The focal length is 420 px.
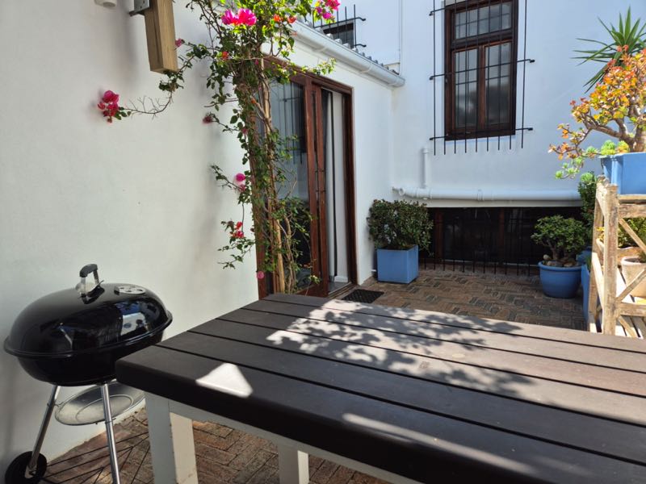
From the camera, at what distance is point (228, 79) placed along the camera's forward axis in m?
3.02

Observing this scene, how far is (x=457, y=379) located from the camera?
1.17 m

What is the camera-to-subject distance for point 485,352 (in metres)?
1.34

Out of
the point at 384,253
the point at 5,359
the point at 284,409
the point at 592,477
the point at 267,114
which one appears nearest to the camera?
the point at 592,477

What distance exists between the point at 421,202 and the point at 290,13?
148 inches

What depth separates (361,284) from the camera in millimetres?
5203

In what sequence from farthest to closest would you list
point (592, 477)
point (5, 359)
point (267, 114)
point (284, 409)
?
1. point (267, 114)
2. point (5, 359)
3. point (284, 409)
4. point (592, 477)

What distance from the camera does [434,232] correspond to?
6074mm

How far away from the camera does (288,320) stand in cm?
175

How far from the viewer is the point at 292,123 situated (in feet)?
13.1

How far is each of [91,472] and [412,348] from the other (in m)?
1.70

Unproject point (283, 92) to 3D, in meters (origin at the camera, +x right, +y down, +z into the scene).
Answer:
(-0.36, -1.38, 3.85)

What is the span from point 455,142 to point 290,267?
3.50m

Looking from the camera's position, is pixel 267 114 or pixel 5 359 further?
pixel 267 114

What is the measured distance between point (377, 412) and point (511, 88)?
215 inches

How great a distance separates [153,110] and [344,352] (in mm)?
1940

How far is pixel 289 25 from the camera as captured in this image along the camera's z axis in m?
2.89

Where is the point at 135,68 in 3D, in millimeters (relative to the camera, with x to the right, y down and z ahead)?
(-1074, -995, 2396)

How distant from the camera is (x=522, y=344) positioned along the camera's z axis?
55.2 inches

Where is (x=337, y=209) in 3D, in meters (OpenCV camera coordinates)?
(0.18, -0.39, 5.00)

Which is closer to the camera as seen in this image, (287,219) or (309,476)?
(309,476)

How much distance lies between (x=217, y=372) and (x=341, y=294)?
3586 millimetres

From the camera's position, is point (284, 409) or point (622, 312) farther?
point (622, 312)
